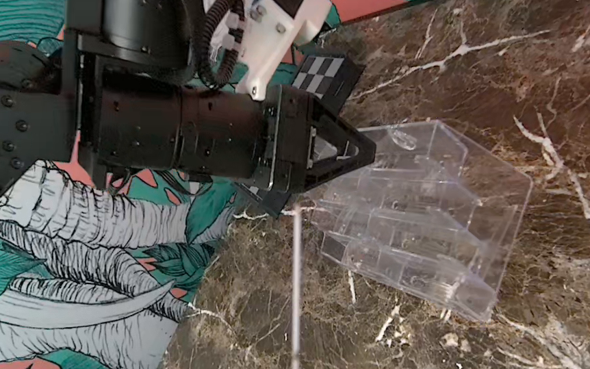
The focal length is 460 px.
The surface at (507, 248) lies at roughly 384mm from the camera.
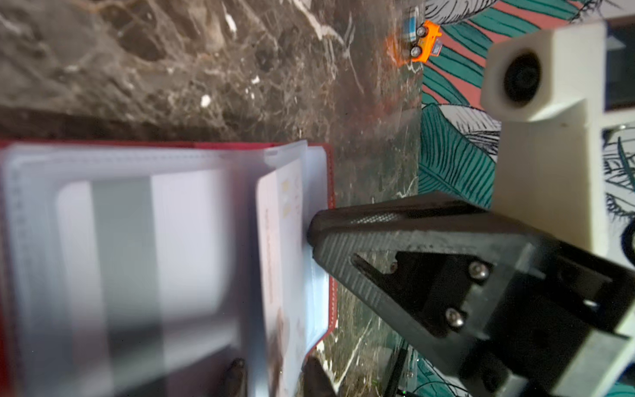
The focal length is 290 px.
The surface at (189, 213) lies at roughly 74mm from the camera.
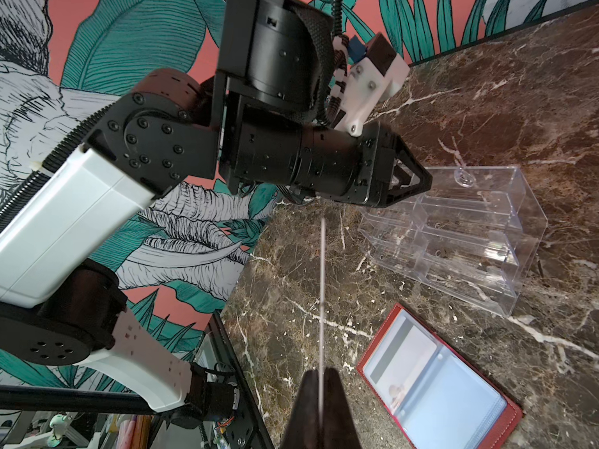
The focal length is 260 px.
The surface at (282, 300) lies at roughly 565mm from the camera.
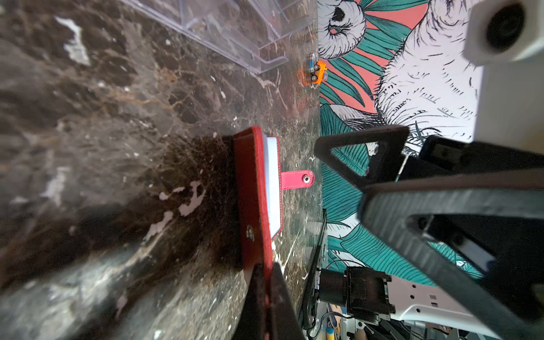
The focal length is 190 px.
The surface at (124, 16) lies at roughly 75mm from the camera.
